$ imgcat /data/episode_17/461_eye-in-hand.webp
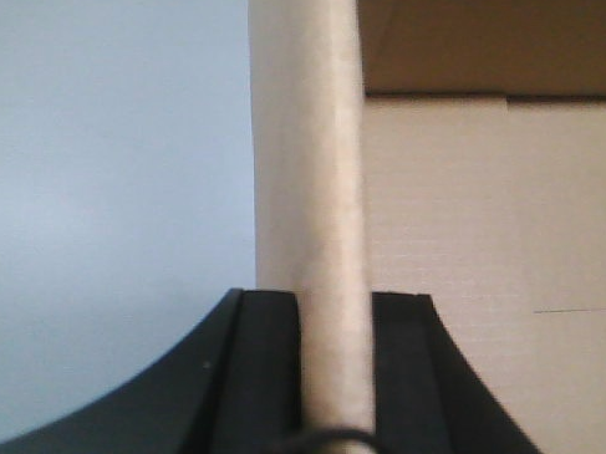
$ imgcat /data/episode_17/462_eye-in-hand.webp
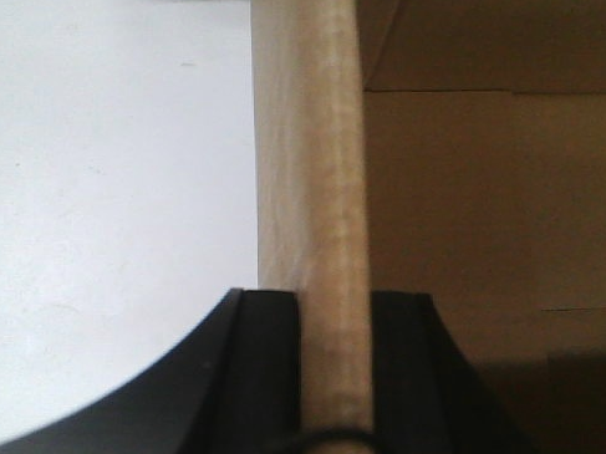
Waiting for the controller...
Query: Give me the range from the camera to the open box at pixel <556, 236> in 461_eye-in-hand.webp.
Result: 329 millimetres
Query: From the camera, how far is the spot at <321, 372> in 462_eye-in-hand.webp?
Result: 85 millimetres
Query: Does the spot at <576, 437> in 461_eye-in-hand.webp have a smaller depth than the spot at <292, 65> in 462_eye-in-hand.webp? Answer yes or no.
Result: no
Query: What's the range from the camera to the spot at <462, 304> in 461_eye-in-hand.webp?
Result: 310 millimetres
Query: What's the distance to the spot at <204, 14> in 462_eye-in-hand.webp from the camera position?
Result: 540 millimetres
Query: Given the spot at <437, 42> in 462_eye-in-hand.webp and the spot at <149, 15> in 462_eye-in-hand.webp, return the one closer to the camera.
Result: the spot at <437, 42> in 462_eye-in-hand.webp
